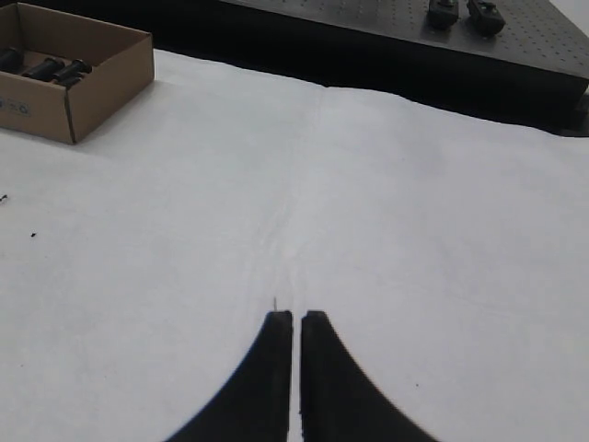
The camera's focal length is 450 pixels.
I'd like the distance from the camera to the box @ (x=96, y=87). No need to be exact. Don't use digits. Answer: fifteen inches
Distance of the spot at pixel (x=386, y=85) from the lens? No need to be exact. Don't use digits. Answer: twenty-five inches
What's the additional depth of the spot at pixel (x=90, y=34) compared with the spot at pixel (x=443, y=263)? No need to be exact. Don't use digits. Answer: six inches
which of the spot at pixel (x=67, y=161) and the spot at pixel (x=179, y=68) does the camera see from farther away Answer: the spot at pixel (x=179, y=68)
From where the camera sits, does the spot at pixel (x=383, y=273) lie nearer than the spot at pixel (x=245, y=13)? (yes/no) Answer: yes
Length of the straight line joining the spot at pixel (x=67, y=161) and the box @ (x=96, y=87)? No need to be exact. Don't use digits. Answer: three inches
